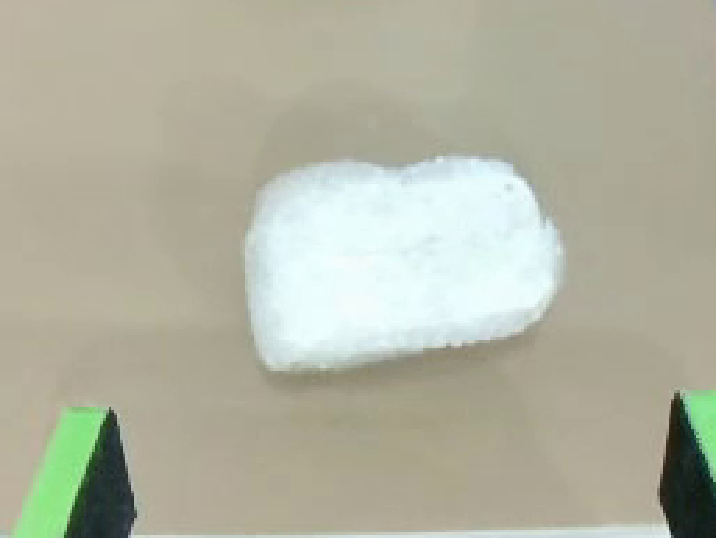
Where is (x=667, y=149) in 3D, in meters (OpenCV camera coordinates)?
(0.183, -0.068, 0.579)

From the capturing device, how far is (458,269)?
47.8 cm

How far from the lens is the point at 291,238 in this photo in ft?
1.53

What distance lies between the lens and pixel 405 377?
1.715 feet

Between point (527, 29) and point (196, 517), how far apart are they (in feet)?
1.10

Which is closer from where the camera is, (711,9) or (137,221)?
(137,221)

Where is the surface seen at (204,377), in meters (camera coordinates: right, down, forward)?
(-0.077, 0.056, 0.510)

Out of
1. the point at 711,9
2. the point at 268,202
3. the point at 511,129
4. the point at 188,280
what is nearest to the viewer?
the point at 268,202

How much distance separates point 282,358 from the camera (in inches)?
18.40

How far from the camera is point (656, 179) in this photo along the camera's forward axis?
0.57m

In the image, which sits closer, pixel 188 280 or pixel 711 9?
pixel 188 280

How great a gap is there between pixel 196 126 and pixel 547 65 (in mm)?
208

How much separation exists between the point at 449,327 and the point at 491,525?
0.368ft

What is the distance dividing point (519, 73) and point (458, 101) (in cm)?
4.3

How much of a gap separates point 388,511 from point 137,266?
0.585ft

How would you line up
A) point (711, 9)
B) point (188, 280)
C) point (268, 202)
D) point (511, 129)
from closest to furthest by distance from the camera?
1. point (268, 202)
2. point (188, 280)
3. point (511, 129)
4. point (711, 9)

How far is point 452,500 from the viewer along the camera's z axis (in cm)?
50.8

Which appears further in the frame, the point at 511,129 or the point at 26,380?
the point at 511,129

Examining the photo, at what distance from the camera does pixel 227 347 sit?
51.5 cm

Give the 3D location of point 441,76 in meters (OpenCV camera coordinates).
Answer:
(0.048, -0.109, 0.573)

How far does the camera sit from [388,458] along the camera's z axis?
510 millimetres

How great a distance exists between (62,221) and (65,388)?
8.9 cm

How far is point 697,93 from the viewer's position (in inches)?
23.33
